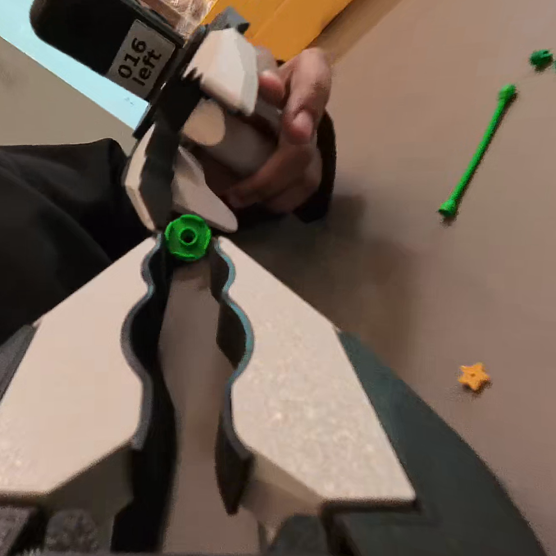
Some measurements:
> am i right that the spot at pixel 171,360 is further from camera than the spot at pixel 247,313
Format: JSON
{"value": true}
> How far off is the spot at pixel 296,142 from the spot at pixel 536,404? (Unit: m) Format: JSON
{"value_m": 0.134}
> What's the depth to the spot at pixel 191,309? (Unit: m) Format: JSON
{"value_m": 0.388}
> I'd like the distance from the camera to the spot at pixel 296,142. (Unit: m) Format: JSON
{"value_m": 0.210}
> nearer the camera? the spot at pixel 164,297 or the spot at pixel 425,32
Format: JSON
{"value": "spot at pixel 425,32"}
> The spot at pixel 536,404 — depth? (Unit: m) Format: JSON
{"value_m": 0.166}
